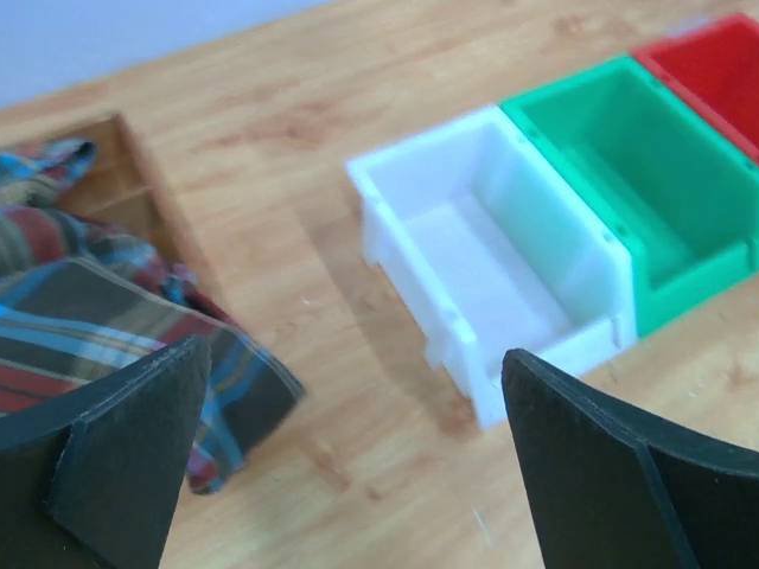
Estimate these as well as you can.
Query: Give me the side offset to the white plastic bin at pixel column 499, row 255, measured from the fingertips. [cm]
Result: right by 10.6 centimetres
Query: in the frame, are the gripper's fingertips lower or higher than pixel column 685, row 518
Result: higher
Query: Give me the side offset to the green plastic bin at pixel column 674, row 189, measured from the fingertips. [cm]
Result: right by 23.7 centimetres
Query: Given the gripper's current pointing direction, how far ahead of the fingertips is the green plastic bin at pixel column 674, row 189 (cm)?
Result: 22.7 centimetres
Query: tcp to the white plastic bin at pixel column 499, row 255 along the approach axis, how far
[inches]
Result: 7.5 inches
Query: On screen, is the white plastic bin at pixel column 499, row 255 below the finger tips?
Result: no
